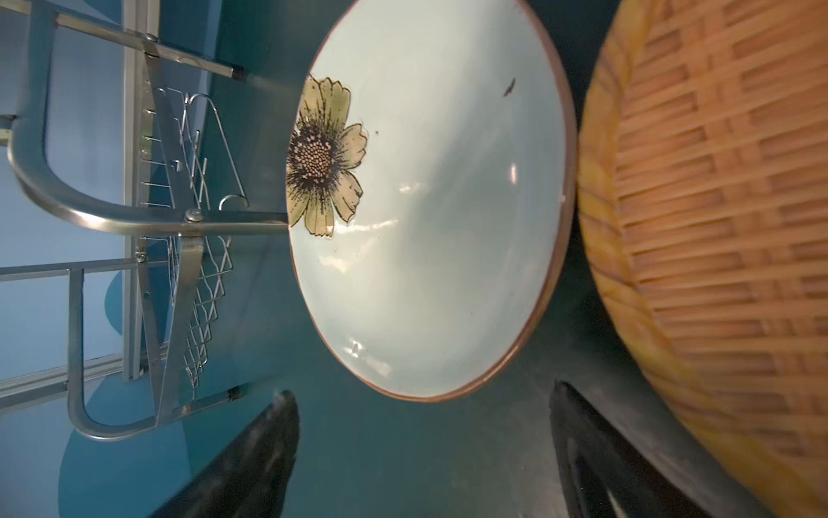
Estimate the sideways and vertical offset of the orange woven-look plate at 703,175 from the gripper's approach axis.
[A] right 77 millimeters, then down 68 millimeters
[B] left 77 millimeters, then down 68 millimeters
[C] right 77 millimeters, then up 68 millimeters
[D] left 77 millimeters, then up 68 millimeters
C
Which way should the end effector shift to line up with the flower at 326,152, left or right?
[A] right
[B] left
B
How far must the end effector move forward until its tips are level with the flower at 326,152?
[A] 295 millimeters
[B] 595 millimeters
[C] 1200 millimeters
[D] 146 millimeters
D
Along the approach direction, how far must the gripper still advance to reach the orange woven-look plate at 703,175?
16 millimeters
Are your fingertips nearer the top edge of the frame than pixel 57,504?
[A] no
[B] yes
B
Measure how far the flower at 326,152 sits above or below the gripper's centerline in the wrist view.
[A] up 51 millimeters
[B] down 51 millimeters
A
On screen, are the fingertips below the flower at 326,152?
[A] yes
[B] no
A
